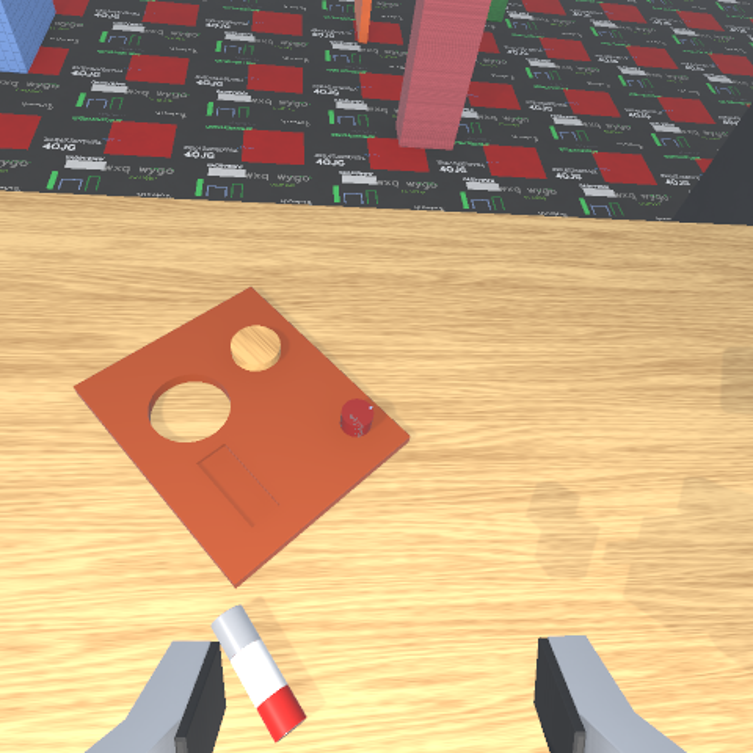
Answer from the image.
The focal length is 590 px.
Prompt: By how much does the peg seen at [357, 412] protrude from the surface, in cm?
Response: 1.4 cm.

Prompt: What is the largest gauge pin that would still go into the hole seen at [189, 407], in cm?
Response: 5.1 cm.

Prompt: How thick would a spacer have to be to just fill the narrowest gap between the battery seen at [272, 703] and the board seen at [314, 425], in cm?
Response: 1.2 cm.

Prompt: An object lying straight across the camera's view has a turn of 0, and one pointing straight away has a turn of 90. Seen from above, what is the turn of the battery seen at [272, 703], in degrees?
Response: 53°.

